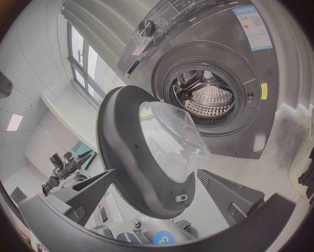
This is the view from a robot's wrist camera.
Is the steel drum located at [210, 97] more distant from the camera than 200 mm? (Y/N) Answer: Y
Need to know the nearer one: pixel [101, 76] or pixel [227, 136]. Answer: pixel [227, 136]
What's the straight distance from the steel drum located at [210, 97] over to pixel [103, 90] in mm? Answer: 2715 mm
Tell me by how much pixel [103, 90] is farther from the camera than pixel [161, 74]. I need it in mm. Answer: 1891 mm
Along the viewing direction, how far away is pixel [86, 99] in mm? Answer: 2845 mm
